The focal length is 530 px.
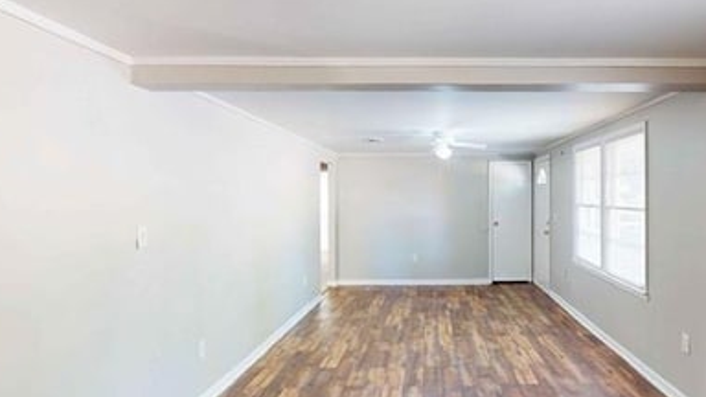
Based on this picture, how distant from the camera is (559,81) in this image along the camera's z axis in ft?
8.97

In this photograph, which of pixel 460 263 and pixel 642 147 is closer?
pixel 642 147

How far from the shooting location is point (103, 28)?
102 inches

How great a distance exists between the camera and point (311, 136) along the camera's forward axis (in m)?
6.38

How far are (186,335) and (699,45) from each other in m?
3.47

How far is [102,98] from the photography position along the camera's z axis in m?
2.88

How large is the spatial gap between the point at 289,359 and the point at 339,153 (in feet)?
14.0

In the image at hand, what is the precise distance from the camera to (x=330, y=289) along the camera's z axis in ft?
27.7

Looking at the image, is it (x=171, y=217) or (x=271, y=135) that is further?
(x=271, y=135)

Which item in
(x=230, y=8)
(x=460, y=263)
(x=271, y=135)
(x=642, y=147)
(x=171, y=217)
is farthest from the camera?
(x=460, y=263)

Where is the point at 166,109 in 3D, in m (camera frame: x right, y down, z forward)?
(-1.09, -0.54, 3.46)

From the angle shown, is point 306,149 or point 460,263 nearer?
point 306,149

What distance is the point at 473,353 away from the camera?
4.80 m

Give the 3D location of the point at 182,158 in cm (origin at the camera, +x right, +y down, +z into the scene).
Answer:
(-105, -25, 364)

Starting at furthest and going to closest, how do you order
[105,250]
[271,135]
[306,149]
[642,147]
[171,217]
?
[306,149] → [271,135] → [642,147] → [171,217] → [105,250]

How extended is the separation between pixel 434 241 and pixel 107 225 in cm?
627

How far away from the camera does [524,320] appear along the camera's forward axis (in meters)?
5.98

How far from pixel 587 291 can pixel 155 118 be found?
15.1 feet

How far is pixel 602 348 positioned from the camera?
4.71m

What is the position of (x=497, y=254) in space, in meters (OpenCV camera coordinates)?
(2.41, 0.93, 8.55)

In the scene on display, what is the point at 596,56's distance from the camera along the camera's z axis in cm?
264

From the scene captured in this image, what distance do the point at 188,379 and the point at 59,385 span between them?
3.92ft

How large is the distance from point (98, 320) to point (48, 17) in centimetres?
140
